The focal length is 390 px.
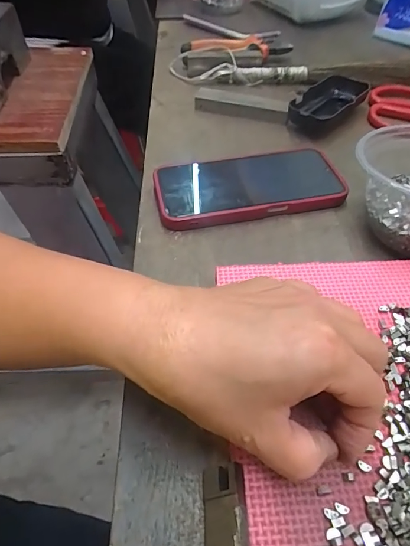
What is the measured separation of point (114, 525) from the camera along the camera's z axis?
0.632ft

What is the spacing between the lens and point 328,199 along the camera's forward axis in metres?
0.338

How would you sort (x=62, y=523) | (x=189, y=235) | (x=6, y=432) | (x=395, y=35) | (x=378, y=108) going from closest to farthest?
(x=189, y=235) → (x=62, y=523) → (x=378, y=108) → (x=395, y=35) → (x=6, y=432)

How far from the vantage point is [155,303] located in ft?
0.583

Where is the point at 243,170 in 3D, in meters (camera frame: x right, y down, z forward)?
(0.036, -0.097, 0.365)

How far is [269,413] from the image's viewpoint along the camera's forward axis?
6.46 inches

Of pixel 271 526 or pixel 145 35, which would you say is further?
pixel 145 35

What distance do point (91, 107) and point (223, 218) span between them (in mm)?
484

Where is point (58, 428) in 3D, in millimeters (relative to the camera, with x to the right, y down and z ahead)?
(-341, 362, 903)

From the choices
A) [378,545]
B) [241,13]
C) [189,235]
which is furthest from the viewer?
[241,13]

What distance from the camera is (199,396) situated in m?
0.162

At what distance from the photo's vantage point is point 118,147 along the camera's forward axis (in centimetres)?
78.1

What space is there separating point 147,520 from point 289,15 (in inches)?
28.93

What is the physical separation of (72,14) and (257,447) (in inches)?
43.65

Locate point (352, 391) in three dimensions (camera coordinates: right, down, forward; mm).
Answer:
(63, 51, 165)

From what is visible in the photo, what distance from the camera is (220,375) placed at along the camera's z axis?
159 mm

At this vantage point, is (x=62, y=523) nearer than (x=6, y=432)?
Yes

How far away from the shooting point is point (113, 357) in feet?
0.573

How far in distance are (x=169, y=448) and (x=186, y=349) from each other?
0.086 m

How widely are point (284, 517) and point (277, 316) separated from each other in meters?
0.097

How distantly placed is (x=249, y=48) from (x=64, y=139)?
0.909 ft

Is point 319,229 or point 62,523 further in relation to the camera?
point 62,523

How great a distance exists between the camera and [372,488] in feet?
0.621
